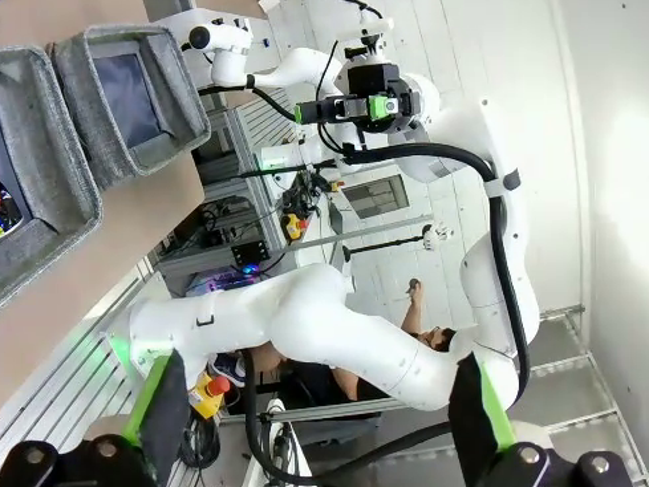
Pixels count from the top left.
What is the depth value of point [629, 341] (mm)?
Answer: 2649 millimetres.
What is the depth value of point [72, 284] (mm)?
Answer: 537 millimetres.
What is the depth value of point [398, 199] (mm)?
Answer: 2742 millimetres.
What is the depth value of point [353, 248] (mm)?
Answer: 3159 millimetres.
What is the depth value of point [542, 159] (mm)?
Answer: 3179 millimetres.
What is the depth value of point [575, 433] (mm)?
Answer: 2738 millimetres.
